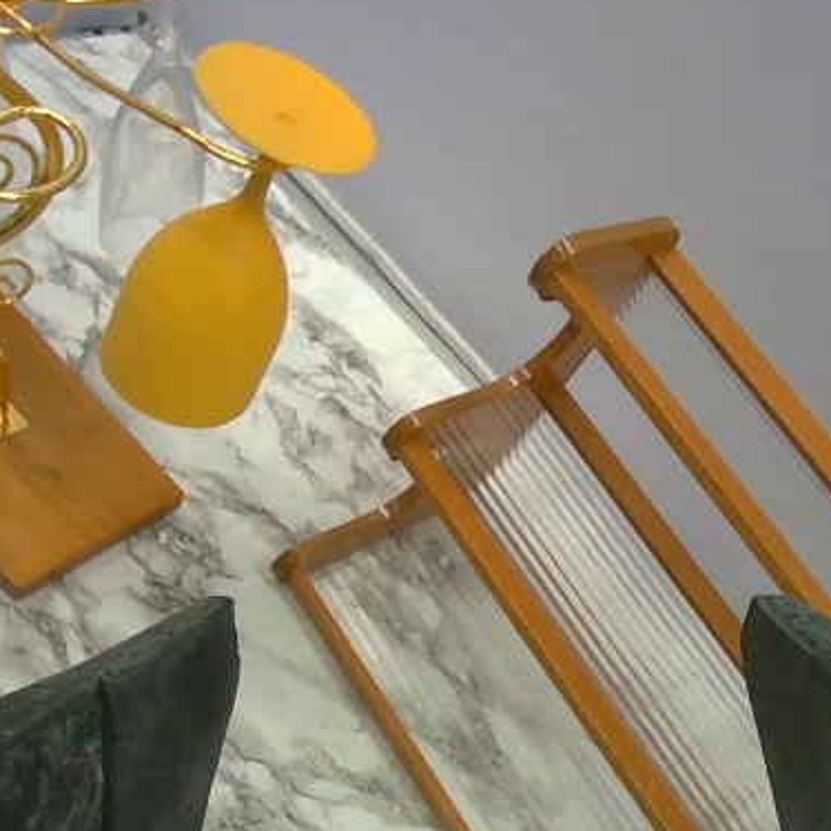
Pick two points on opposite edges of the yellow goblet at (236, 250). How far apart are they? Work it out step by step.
Real size ≈ 17.9 cm
Opposite edges: (179, 423), (300, 62)
Size in the image = √((300 − 179)² + (423 − 62)²) = 381 px
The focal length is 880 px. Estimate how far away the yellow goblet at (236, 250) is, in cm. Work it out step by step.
Depth = focal length × real size ÷ size in the image = 880 × 17.9 ÷ 381 = 41.3 cm
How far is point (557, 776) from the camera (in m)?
0.63
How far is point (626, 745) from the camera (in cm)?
47.7
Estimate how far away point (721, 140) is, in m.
0.60
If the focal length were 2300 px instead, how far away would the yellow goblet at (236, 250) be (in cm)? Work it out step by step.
Depth = focal length × real size ÷ size in the image = 2300 × 17.9 ÷ 381 = 108.1 cm
